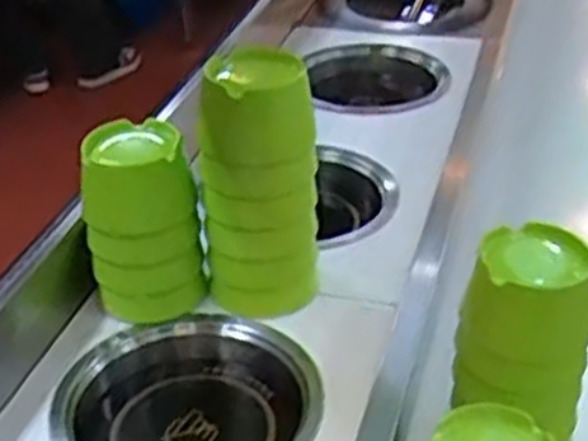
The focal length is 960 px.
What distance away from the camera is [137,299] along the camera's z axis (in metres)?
0.928

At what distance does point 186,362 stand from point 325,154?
0.376 meters

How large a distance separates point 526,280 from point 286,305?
254mm

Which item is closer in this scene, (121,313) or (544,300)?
(544,300)

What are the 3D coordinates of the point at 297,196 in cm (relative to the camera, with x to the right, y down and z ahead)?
(0.3, -2.2, 87.8)

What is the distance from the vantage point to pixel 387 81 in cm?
147.9

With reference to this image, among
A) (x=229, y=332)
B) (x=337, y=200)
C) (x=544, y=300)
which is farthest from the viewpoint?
(x=337, y=200)

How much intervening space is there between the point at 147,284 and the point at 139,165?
0.414ft

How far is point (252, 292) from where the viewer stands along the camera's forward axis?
3.042 feet

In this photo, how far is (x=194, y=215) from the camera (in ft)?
2.955

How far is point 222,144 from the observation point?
0.825 metres

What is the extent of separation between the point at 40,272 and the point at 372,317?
320mm

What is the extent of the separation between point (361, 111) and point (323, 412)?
570 mm

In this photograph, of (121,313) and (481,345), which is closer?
(481,345)

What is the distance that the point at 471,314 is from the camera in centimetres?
78.8

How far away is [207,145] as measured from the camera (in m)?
0.831

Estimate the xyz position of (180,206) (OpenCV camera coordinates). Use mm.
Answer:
(-105, -13, 891)

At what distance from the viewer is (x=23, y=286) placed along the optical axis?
894 millimetres

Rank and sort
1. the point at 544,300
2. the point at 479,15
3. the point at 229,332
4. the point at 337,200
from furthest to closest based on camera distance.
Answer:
the point at 479,15 → the point at 337,200 → the point at 229,332 → the point at 544,300

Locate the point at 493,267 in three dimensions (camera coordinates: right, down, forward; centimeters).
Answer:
(15.7, 3.7, 76.5)

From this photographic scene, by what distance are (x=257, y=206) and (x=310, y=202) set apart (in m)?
0.055

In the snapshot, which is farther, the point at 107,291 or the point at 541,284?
the point at 107,291

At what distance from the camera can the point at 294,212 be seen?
883mm
